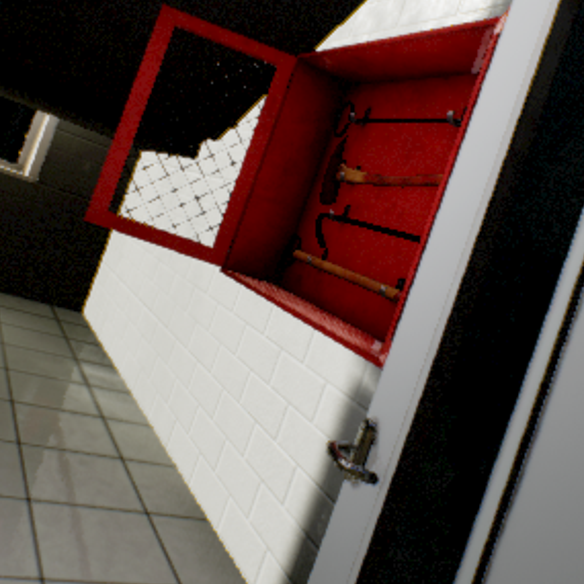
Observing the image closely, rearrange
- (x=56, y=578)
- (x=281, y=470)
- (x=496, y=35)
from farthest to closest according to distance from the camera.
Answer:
(x=281, y=470) → (x=56, y=578) → (x=496, y=35)

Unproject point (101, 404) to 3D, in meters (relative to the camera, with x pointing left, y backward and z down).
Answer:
(1.13, -3.97, 0.65)

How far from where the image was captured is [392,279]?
7.78 feet

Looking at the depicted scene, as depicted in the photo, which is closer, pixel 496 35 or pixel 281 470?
pixel 496 35

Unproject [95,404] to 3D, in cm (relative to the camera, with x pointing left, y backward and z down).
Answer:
(116, -393, 64)

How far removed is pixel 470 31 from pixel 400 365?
45.9 inches

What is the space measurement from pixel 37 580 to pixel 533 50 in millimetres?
2144

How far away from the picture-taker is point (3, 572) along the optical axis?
86.6 inches

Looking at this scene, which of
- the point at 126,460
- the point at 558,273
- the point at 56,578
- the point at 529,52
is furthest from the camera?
the point at 126,460

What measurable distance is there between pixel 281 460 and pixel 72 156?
402cm

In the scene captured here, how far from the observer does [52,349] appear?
4.67m

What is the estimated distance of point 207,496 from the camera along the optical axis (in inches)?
124

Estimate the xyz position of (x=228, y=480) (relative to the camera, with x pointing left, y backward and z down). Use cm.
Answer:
(29, -302, 81)

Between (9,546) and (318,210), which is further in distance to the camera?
(318,210)

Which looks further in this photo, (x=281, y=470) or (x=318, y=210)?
(x=318, y=210)

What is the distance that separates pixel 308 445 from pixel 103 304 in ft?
11.4

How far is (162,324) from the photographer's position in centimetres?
425

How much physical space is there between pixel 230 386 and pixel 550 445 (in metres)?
2.50

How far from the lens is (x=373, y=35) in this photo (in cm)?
294

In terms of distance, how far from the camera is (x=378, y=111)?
2.73 metres

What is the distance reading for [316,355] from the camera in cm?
268

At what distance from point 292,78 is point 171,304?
1872 mm

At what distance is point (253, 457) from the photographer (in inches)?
114
